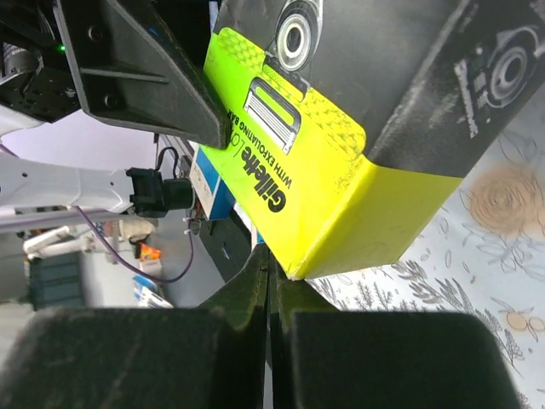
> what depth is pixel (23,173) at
43.9 cm
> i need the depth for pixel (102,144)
83.3 cm
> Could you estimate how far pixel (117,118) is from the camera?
16.0 cm
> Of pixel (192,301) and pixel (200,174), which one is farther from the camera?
Pixel (192,301)
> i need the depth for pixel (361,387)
2.9 cm
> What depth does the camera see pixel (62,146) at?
78.5 cm
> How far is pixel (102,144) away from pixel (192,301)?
45.0 cm
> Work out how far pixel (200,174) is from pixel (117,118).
40.1 cm
